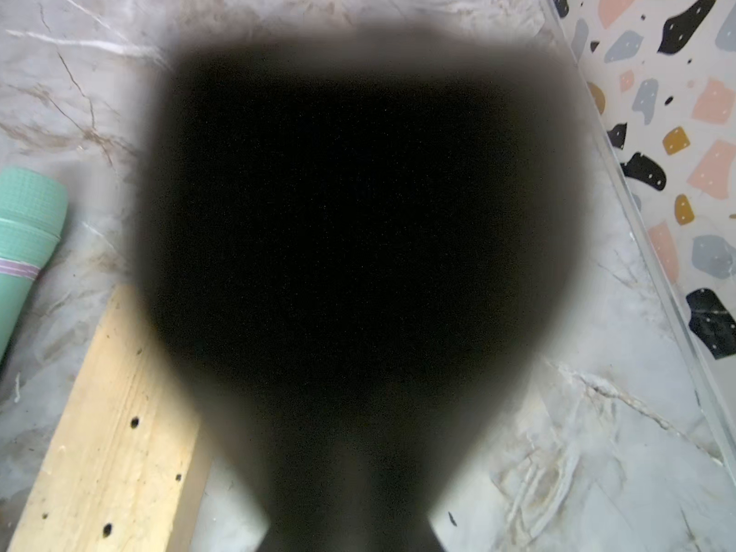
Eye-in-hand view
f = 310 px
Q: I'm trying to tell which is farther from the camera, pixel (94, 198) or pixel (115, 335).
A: pixel (94, 198)
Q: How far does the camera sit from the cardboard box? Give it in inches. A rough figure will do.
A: not visible
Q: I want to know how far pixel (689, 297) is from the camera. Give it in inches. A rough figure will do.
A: 12
